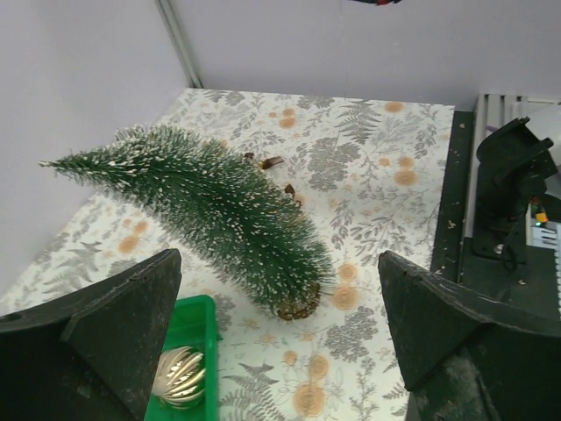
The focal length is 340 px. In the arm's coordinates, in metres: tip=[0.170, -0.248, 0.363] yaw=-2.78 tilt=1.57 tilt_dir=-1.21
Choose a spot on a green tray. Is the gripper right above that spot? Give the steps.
Green tray: pixel (194, 328)
Going straight down, the gripper lands at: (334, 413)
Error right in the image ≈ -0.200 m
Error up in the image ≈ 0.116 m
Image right, in the arm's axes = (cos(yaw), sin(yaw)) = (cos(-2.78), sin(-2.78)) = (-0.935, -0.354)
Image up, in the arm's axes = (-sin(yaw), cos(yaw)) = (0.354, -0.935)
Move = error right × image right + error up × image up = -0.200 × (-0.935, -0.354) + 0.116 × (0.354, -0.935) = (0.228, -0.038) m
Target = tip + move = (0.170, -0.248) + (0.228, -0.038) = (0.398, -0.286) m
Length of the move = √(0.228² + (-0.038)²) = 0.231 m
Lined up (within 0.02 m)? 0.231 ≥ 0.02, so no
